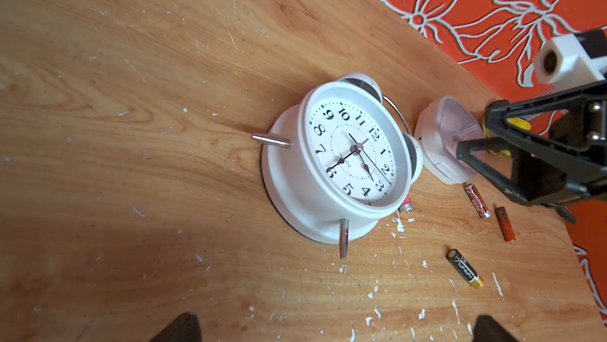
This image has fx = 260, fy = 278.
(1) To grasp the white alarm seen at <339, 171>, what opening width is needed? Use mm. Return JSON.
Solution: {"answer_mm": 120}
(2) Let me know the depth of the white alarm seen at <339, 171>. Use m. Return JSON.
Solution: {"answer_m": 0.182}
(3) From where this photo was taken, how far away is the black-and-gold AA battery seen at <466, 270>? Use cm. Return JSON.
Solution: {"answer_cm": 28.2}
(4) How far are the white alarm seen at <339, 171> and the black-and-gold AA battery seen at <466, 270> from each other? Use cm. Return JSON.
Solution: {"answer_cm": 19.4}
